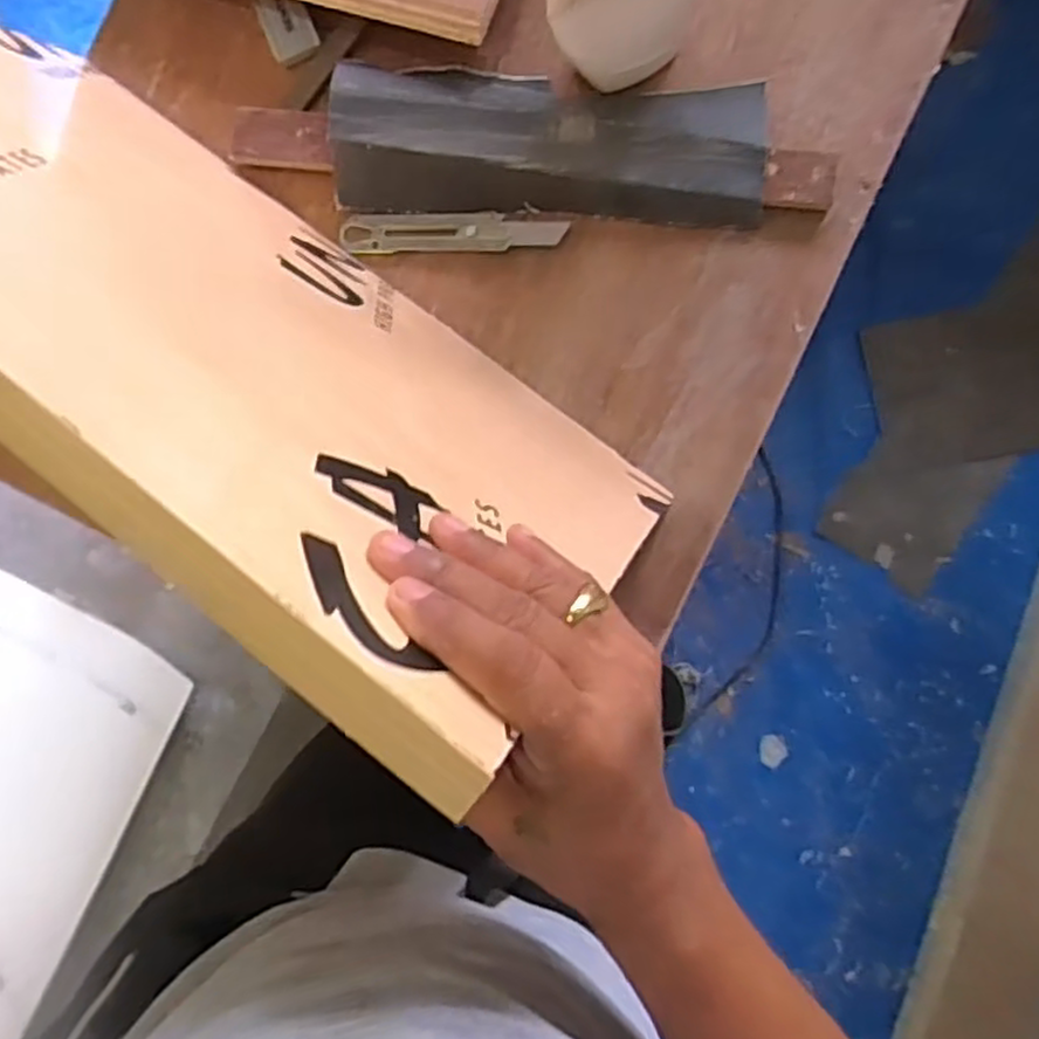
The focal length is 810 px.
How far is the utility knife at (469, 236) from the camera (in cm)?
60.0
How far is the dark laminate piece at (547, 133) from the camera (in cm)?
58.1
